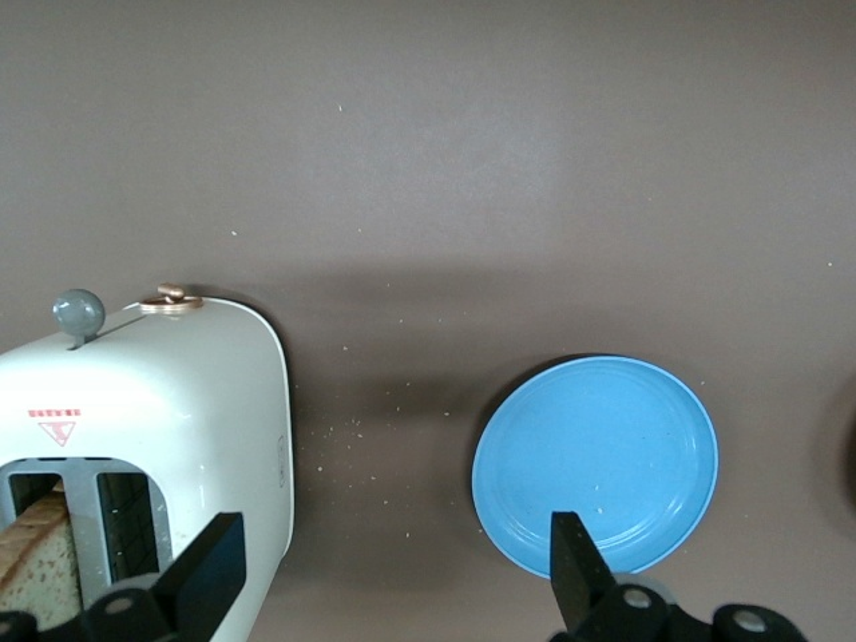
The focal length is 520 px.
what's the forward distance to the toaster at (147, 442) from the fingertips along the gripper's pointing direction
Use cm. 8
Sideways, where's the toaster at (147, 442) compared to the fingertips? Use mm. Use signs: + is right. -127
